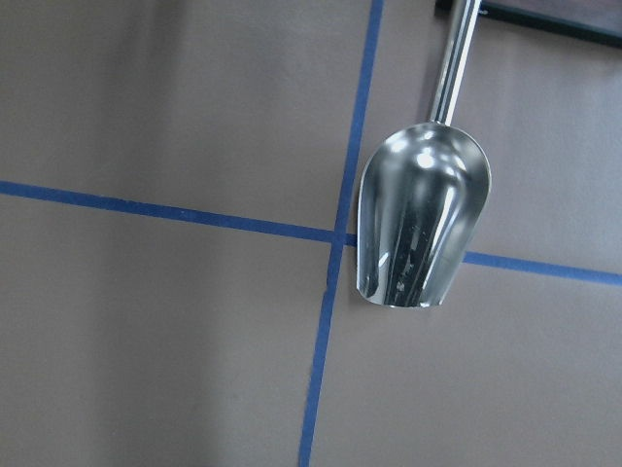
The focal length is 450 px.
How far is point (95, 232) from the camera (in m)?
0.348
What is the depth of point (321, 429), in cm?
36.7
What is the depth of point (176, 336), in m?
0.355
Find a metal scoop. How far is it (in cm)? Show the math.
Pixel: (426, 177)
Endpoints: (390, 137), (490, 176)
Apparent size = sqrt((490 - 390)^2 + (176 - 137)^2) = 107 px
Real size: about 7.9 cm
Depth = focal length * real size / apparent size = 450 * 7.9 / 107 = 33.2 cm
